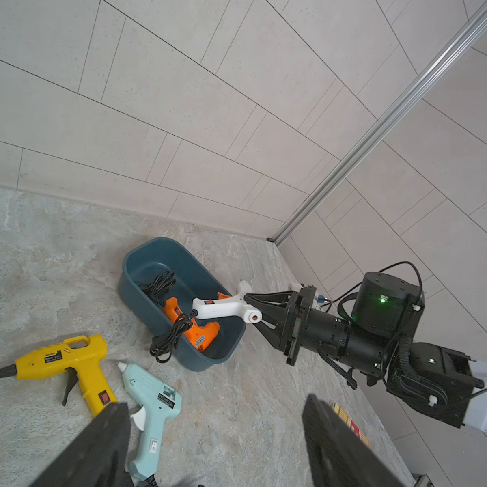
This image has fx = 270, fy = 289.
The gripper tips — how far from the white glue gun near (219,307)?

34.7 centimetres, roughly.

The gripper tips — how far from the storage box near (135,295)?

38.4 centimetres, roughly.

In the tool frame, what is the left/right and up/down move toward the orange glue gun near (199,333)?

The gripper should go 3.6 centimetres to the left and 25.6 centimetres down.

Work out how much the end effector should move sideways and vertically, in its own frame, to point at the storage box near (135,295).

Aligning the claw with the storage box near (135,295) in the tool frame takes 13.8 centimetres to the left and 17.3 centimetres down.

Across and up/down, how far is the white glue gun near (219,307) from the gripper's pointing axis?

The in-plane displacement from the gripper axis to the white glue gun near (219,307) amounts to 0.1 centimetres to the right and 18.2 centimetres down.

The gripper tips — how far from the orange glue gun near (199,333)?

41.1 centimetres, roughly.

